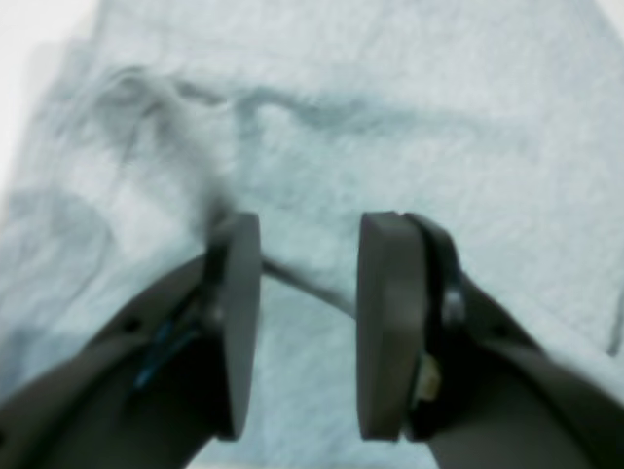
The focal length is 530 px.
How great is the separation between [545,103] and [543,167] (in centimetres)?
3.8

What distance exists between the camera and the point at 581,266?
14.56 inches

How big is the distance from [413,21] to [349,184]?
8.7cm

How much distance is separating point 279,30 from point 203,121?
0.052m

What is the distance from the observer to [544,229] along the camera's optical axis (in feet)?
1.112

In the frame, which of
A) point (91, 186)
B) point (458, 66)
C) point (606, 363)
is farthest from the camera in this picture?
point (606, 363)

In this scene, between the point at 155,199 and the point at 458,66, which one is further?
the point at 458,66

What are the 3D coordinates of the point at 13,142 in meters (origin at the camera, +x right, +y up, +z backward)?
(-0.096, 0.029, -0.175)

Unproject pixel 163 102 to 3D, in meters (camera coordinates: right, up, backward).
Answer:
(-0.053, 0.047, -0.196)

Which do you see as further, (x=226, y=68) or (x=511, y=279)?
(x=511, y=279)

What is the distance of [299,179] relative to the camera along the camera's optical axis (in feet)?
0.753

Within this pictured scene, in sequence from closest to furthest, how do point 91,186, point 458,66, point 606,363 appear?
point 91,186
point 458,66
point 606,363

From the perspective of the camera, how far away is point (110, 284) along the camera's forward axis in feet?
0.608

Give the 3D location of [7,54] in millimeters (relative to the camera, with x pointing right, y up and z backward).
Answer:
(-96, 57, -174)

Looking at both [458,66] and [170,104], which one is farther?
[458,66]

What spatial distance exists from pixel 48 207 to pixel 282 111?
3.79 inches

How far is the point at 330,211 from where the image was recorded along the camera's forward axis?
23.8cm

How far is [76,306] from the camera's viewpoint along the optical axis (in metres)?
0.180

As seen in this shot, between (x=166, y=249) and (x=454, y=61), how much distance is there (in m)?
0.179

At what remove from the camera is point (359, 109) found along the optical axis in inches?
9.57

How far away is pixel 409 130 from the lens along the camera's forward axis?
26.3 centimetres

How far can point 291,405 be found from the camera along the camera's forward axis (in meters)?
0.237

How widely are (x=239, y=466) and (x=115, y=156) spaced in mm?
138
